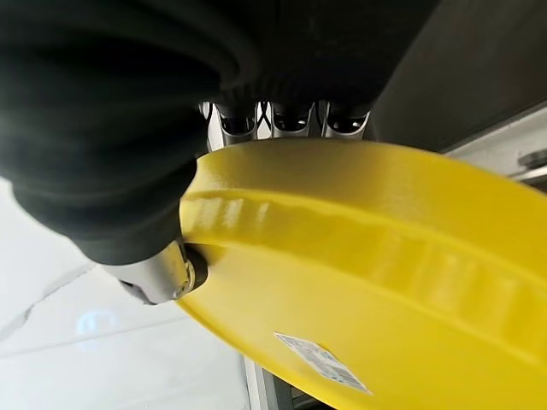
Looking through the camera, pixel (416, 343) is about 9 cm away.
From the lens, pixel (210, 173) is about 9 cm away.
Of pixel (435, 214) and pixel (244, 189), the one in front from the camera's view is pixel (435, 214).
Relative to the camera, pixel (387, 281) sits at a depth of 6 cm.
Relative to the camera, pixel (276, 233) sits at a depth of 8 cm.
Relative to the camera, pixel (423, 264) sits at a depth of 6 cm.
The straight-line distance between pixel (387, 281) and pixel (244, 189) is 5 cm.
